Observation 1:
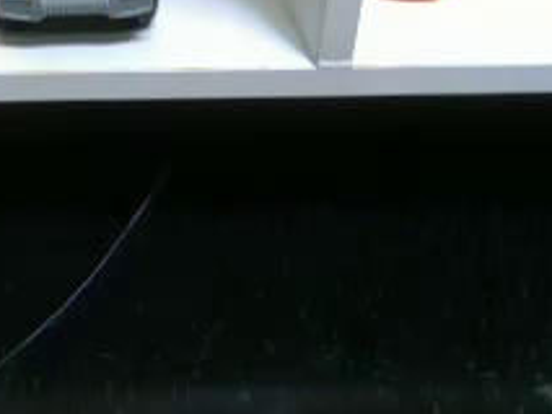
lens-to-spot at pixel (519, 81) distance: 31.8 centimetres
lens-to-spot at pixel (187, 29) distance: 31.6 centimetres
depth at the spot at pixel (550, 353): 33.7 centimetres
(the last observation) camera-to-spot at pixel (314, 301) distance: 34.4 centimetres
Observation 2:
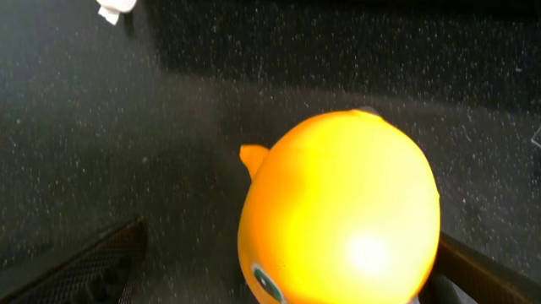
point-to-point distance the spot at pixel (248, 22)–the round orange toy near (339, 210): 23.6 centimetres
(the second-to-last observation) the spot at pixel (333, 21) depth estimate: 29.8 centimetres
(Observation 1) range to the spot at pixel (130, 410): 28.6 centimetres
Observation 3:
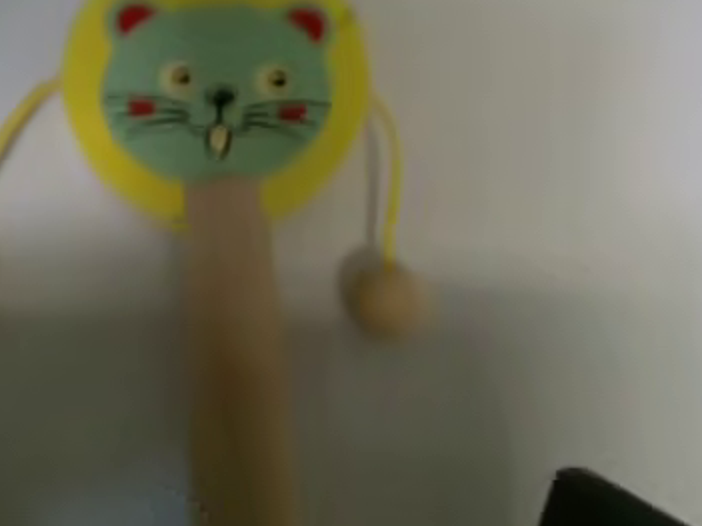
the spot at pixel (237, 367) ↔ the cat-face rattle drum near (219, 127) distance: 3.8 centimetres
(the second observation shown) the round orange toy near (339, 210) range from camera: 7.0 centimetres
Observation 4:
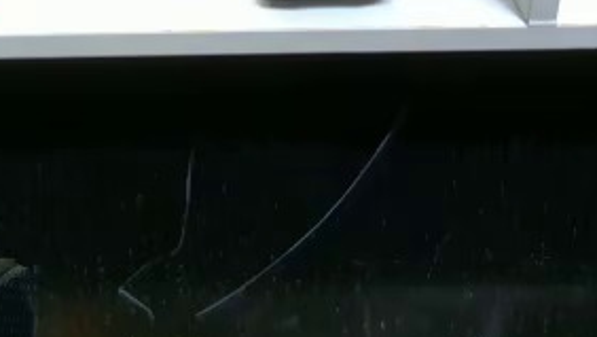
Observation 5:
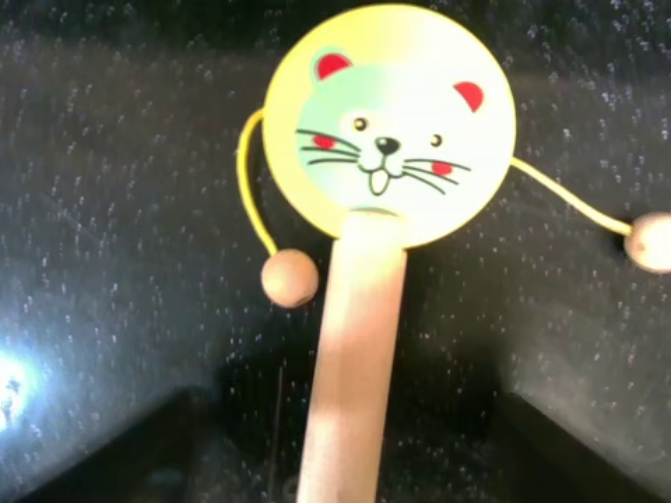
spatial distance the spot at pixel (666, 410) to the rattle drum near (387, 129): 8.5 centimetres
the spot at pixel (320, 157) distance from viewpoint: 8.9 centimetres
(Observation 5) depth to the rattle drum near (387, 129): 8.6 centimetres
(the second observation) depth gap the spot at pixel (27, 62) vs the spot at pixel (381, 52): 4.9 centimetres
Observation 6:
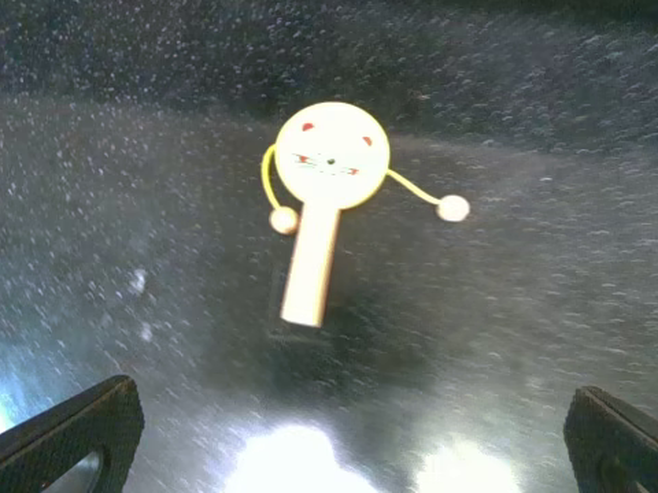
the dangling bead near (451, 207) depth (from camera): 20.1 centimetres
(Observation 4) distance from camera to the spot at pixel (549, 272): 29.9 centimetres
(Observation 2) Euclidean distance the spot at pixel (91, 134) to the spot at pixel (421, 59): 28.9 centimetres
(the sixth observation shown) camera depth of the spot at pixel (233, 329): 20.1 centimetres
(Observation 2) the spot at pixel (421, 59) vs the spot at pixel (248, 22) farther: the spot at pixel (248, 22)
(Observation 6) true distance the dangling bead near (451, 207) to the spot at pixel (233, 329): 11.2 centimetres
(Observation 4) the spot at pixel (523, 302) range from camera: 28.9 centimetres
